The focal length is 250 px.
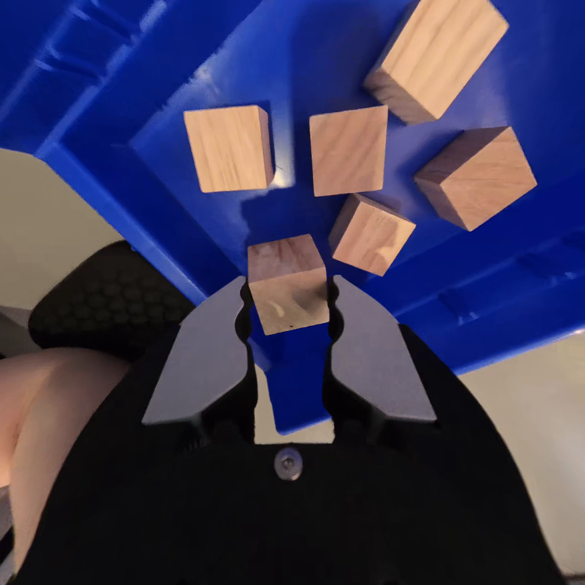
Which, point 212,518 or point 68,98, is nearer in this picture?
point 212,518

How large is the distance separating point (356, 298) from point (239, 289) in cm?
5.4

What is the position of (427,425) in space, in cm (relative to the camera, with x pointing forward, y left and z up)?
(6.1, -3.4, -3.3)

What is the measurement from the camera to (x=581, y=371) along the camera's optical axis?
0.27m

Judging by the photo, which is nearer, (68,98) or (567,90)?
(68,98)

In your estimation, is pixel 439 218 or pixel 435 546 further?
pixel 439 218

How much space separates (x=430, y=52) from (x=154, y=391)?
0.17 metres

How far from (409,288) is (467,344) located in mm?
58

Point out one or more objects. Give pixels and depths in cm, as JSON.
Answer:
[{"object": "pale wooden cubes", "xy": [348, 150], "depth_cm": 12.9}, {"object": "glossy blue plastic bin", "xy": [189, 57], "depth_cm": 13.0}]

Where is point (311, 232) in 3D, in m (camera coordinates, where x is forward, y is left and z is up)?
(0.194, -0.015, 0.047)

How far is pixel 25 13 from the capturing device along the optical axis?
74 millimetres

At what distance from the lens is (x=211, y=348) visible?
0.08 metres

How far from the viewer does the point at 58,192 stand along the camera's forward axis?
0.18 metres

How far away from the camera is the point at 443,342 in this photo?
0.14 meters

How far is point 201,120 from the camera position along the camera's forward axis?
0.12m

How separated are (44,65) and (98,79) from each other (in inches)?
0.91

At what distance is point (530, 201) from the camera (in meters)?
0.17

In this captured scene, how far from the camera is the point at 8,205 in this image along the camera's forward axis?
7.51 inches
